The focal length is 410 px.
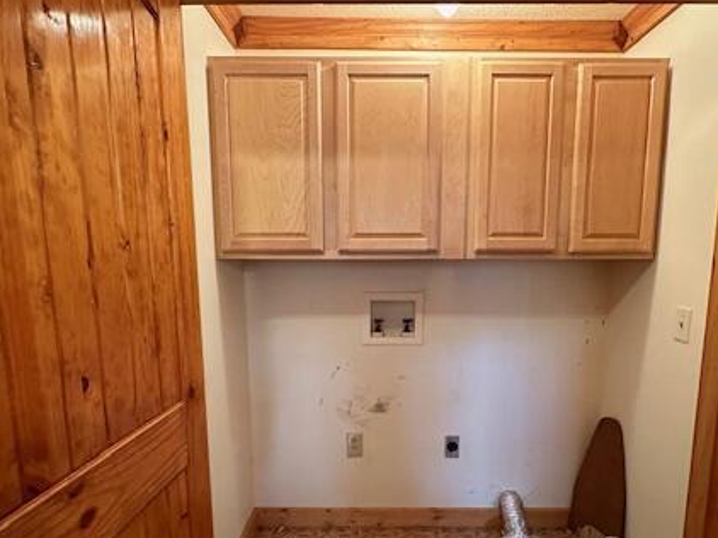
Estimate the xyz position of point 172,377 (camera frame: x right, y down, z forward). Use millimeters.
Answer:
(-463, 278, 1031)

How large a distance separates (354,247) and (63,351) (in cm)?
116

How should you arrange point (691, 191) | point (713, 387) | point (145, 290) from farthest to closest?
point (691, 191) > point (713, 387) > point (145, 290)

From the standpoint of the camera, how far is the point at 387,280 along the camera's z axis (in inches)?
82.7

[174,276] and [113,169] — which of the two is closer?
[113,169]

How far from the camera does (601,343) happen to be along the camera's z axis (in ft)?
6.67

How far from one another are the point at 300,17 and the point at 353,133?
0.65 meters

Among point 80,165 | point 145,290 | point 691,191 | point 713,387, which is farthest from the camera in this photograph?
point 691,191

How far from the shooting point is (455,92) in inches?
67.6

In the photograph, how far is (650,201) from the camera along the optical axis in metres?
1.66

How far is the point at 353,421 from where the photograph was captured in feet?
6.97

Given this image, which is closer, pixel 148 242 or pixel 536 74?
pixel 148 242

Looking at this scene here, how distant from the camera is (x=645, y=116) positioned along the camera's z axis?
5.45 feet

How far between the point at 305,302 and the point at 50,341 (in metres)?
1.45

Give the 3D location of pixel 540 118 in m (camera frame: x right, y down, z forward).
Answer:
(0.73, -0.58, 1.70)

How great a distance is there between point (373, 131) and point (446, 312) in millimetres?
936

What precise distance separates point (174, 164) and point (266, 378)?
1337 mm

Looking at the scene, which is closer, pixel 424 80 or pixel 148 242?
pixel 148 242

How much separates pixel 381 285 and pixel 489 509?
1.34 m

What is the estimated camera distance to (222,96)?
68.5 inches

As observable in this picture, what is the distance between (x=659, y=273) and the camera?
5.42ft

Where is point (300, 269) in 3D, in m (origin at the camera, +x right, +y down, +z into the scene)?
(-0.29, 0.02, 2.12)

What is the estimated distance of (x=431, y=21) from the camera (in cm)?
194
